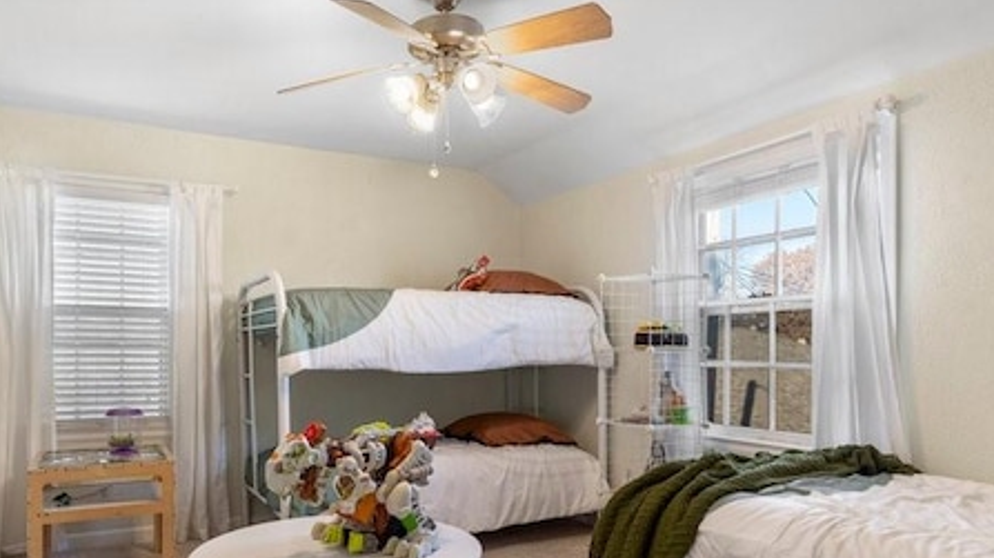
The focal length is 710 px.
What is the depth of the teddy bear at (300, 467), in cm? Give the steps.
Edge pixels: (309, 422), (309, 503)
True span ≈ 24.0 cm
Span in pixels = 503 - 422 = 81 px
Depth = focal length · true span / span in pixels = 710 · 24.0 / 81 = 210.4 cm
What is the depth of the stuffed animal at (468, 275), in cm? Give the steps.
Edge pixels: (446, 288), (490, 260)
True span ≈ 31.5 cm
Span in pixels = √((490 - 446)² + (288 - 260)²) = 52 px
Depth = focal length · true span / span in pixels = 710 · 31.5 / 52 = 430.1 cm
